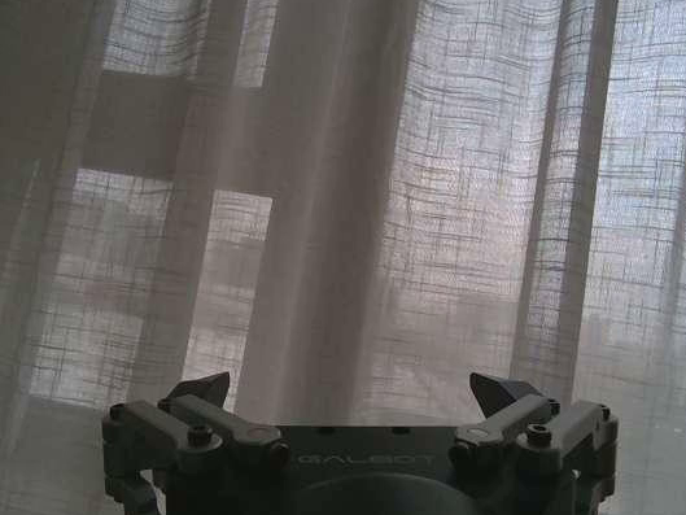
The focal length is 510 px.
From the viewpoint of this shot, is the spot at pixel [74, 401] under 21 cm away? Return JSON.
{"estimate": false}
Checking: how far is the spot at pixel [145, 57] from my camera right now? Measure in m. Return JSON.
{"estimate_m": 0.45}
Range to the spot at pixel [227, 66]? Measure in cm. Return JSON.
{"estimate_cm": 44}
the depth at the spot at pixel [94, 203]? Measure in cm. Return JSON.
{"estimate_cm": 43}
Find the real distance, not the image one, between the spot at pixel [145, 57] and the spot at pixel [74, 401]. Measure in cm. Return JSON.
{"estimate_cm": 30}
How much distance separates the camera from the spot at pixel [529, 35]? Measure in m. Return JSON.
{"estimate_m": 0.49}
